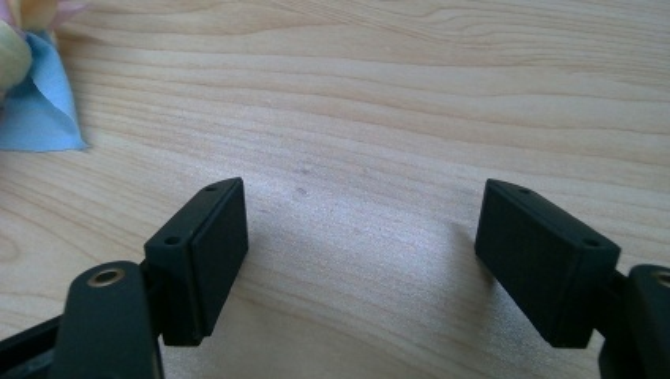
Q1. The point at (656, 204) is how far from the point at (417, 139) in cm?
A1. roughly 7.9 cm

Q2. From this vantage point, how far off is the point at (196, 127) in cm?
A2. roughly 12.5 cm

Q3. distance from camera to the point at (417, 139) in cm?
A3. roughly 12.3 cm

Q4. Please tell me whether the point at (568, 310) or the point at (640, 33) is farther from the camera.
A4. the point at (640, 33)

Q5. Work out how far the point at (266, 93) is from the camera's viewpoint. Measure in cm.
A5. roughly 13.3 cm

